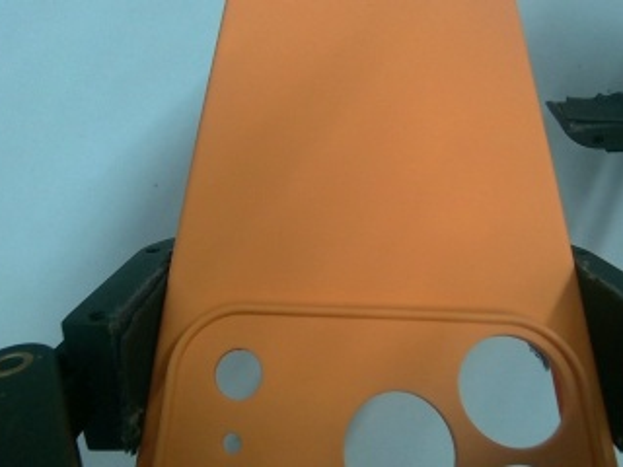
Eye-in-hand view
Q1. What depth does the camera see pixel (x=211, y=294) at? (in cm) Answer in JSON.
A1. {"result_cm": 7.2}

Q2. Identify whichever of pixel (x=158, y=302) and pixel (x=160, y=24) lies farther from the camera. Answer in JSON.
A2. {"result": "pixel (x=160, y=24)"}

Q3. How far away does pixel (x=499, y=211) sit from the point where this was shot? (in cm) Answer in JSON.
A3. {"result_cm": 7.5}

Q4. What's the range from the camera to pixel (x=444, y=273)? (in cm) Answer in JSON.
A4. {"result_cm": 7.1}

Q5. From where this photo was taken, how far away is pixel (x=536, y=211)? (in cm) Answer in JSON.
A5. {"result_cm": 7.4}

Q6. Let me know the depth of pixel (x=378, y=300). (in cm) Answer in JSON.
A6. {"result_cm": 7.0}

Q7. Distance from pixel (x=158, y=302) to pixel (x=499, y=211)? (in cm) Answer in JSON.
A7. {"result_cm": 6.1}

